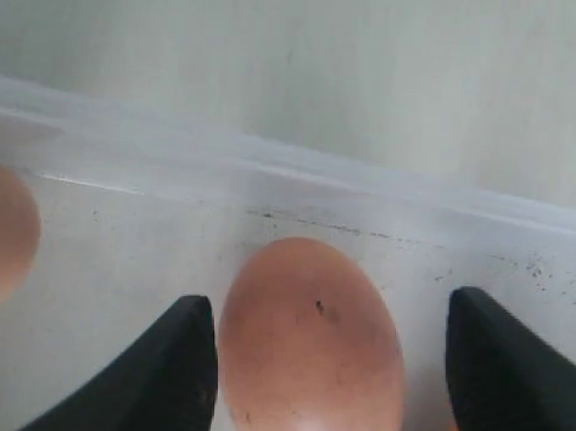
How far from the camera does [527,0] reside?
0.21 meters

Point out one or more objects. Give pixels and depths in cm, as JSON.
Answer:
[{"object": "wall", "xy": [301, 186], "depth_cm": 17.7}]

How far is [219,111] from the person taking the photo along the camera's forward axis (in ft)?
0.56

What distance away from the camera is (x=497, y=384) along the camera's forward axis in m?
0.09

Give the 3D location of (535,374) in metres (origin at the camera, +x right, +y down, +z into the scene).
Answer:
(0.034, 0.022, 0.084)

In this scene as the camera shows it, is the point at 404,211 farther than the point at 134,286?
Yes

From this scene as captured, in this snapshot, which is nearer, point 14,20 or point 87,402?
point 87,402

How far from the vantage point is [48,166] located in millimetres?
154

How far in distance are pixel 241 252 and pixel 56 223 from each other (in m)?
0.05

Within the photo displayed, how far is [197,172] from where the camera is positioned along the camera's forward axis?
0.17 meters

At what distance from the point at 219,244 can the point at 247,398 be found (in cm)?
5.3

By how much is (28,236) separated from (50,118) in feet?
0.15

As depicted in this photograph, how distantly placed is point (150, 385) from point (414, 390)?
118 millimetres

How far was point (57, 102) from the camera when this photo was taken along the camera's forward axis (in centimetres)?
15.6

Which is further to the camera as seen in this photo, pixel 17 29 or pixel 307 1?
pixel 307 1

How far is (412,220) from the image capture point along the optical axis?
188mm

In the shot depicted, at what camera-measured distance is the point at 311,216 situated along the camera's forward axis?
17.7cm

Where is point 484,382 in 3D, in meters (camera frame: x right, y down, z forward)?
(0.031, 0.027, 0.098)
